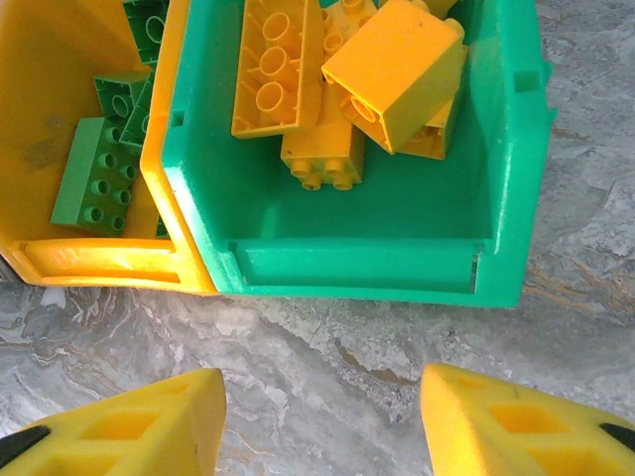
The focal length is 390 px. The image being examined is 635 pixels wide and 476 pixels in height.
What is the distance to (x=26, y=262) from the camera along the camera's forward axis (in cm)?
19.3

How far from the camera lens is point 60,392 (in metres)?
0.226

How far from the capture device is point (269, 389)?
0.187m

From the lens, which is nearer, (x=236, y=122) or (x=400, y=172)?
(x=236, y=122)

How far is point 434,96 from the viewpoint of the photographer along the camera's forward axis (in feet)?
0.468

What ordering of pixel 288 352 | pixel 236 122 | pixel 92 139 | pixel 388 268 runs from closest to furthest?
pixel 388 268, pixel 236 122, pixel 288 352, pixel 92 139

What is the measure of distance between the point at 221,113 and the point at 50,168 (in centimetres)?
11.7

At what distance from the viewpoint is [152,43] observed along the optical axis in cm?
21.3

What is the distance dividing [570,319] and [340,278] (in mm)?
94

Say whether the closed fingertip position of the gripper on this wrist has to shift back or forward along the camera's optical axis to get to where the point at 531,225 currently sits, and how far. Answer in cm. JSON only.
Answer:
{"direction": "forward", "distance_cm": 2.2}

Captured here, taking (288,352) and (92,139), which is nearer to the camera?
(288,352)

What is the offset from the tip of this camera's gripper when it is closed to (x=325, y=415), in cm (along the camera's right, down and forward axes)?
(0.2, 4.5, 8.2)

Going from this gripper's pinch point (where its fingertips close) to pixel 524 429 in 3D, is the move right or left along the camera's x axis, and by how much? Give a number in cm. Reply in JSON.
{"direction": "right", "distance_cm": 3.8}

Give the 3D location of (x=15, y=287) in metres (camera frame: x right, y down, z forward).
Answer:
(-0.204, 0.033, 0.258)

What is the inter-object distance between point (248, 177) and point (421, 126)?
7.7cm

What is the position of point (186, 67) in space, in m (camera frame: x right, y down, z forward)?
(-0.049, -0.063, 0.143)

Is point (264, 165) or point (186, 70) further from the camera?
point (264, 165)

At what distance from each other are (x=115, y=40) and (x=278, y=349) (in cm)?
21.5

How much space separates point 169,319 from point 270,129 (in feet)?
0.409

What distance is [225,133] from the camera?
0.156 meters

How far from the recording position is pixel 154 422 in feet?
0.217

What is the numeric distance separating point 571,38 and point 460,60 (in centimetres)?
8.5

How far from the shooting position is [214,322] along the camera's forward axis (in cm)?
20.4

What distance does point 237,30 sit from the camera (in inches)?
6.50

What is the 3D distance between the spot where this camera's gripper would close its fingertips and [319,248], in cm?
6.0

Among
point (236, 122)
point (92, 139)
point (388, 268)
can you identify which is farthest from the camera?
point (92, 139)

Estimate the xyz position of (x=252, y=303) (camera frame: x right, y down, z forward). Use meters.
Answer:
(-0.034, 0.034, 0.200)
